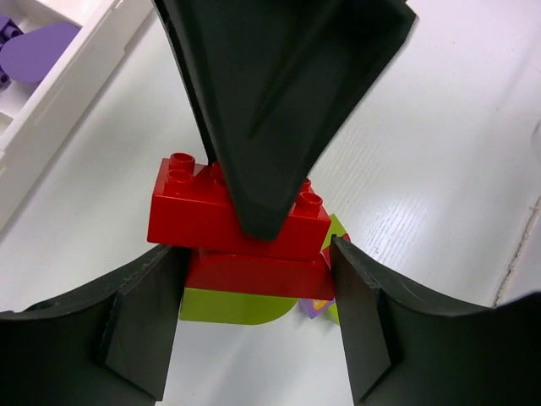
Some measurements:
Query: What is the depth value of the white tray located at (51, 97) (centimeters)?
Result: About 22.6cm
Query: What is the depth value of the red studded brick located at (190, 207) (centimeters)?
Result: About 11.0cm
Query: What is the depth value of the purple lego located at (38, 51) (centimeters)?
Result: About 24.6cm
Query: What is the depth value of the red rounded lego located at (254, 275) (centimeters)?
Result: About 12.7cm
